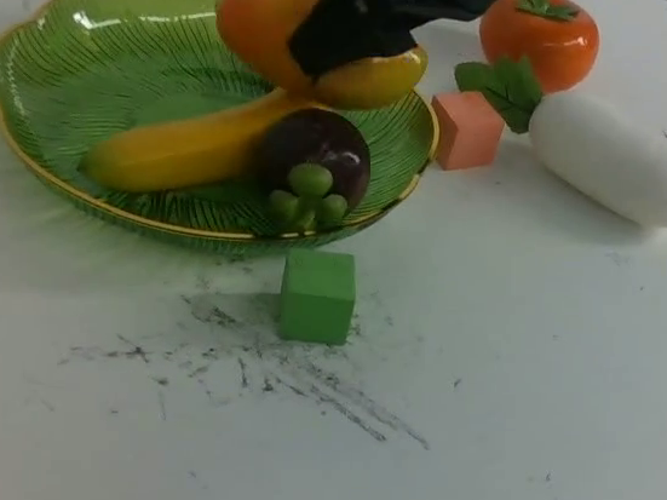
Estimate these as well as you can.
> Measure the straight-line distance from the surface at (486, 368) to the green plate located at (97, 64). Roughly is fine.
About 29 cm
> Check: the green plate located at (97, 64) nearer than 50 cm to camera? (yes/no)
No
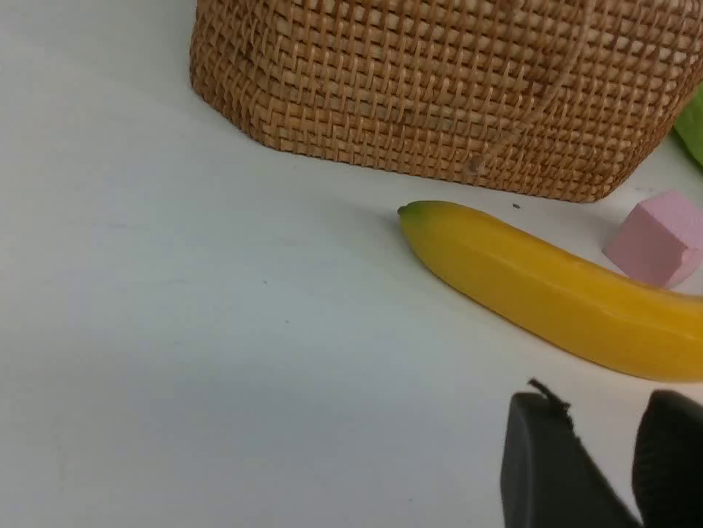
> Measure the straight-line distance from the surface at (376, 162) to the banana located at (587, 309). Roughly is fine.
About 12 cm
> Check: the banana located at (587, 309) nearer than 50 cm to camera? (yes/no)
Yes
